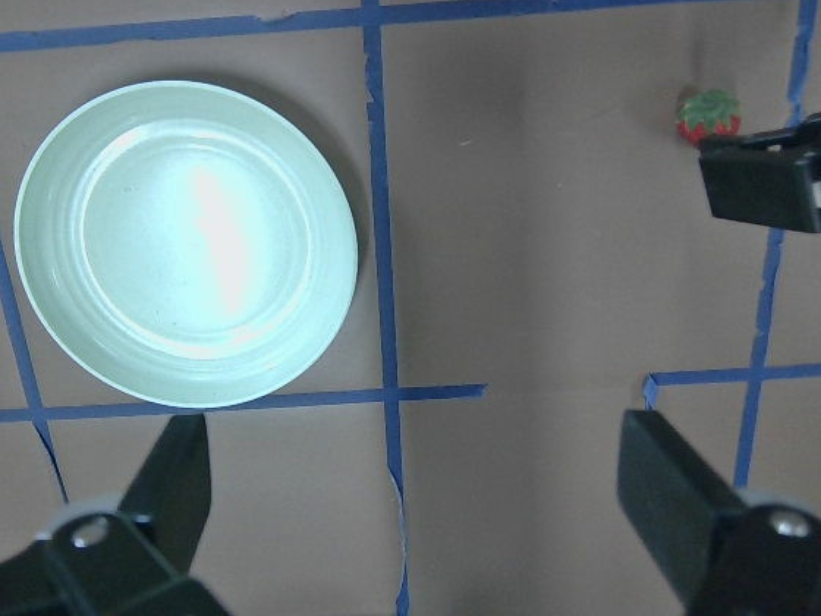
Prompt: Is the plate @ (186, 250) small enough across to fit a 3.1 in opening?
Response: no

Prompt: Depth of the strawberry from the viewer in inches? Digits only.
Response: 14.4

